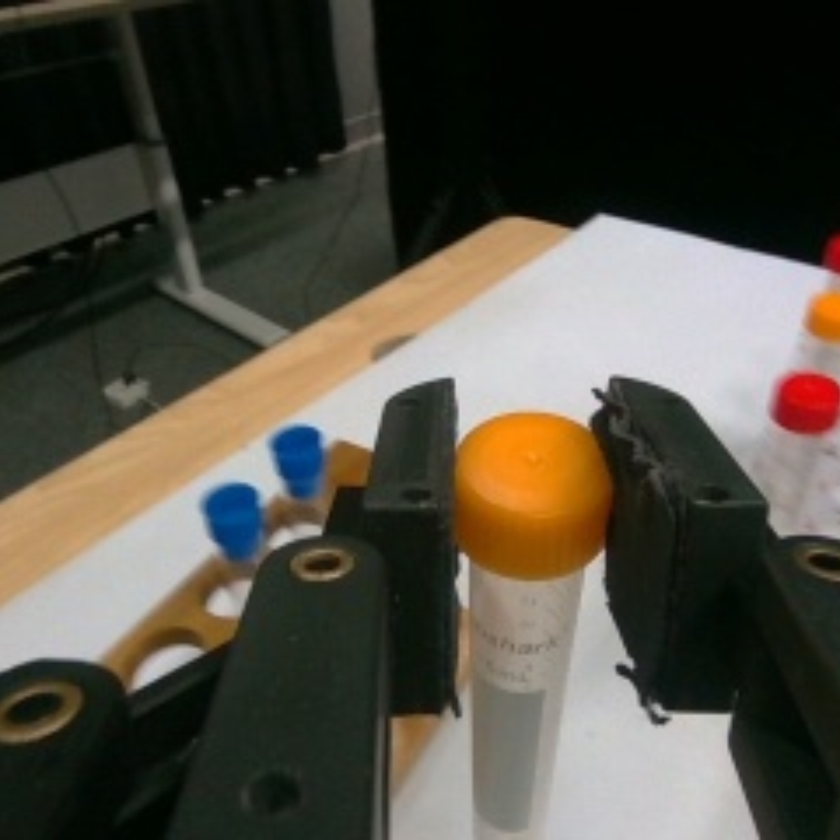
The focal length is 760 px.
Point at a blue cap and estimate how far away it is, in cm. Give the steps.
Pixel: (229, 505)
Opposite edges: (232, 484), (232, 558)
Size in pixels = 558 − 484 = 74 px
True size ≈ 2.1 cm
Distance from the camera = focal length × true size ÷ size in pixels = 760 × 2.1 ÷ 74 = 21.6 cm
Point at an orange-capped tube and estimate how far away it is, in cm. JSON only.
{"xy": [533, 488], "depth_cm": 8.5}
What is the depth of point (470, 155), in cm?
151.9
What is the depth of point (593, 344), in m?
0.501
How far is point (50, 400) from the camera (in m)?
1.553
